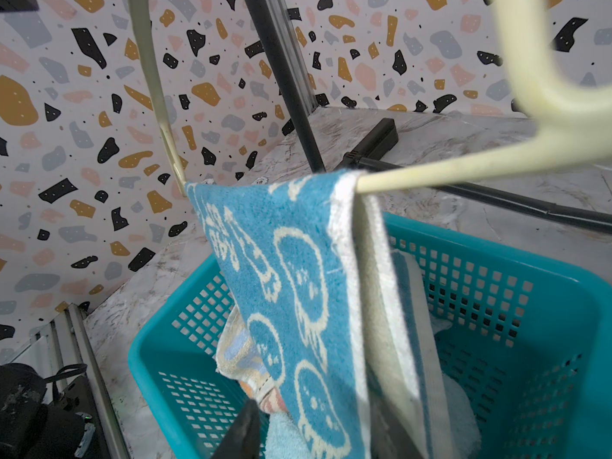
Does the teal basket near (571,331) appear somewhere other than left of the photo's centre? yes
On which side should I place a label so it sits over the teal basket near (571,331), right or left? right
